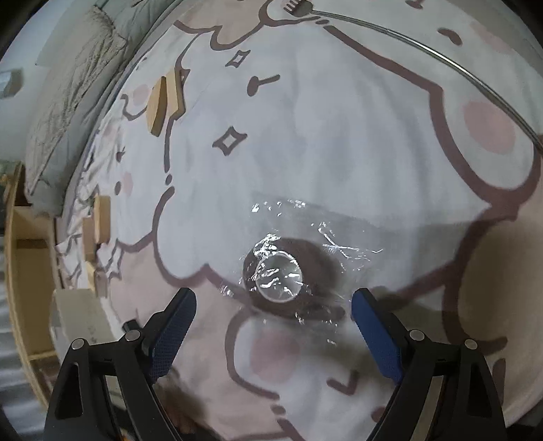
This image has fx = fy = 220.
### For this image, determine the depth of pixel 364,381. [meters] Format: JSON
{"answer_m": 0.110}

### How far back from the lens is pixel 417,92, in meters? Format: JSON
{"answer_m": 0.105}

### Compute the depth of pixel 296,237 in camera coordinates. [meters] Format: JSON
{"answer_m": 0.143}

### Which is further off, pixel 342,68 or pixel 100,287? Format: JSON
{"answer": "pixel 100,287"}

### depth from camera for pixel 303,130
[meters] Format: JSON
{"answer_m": 0.146}

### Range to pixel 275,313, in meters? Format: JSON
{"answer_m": 0.146}

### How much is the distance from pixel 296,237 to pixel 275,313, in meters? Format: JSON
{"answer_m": 0.057}

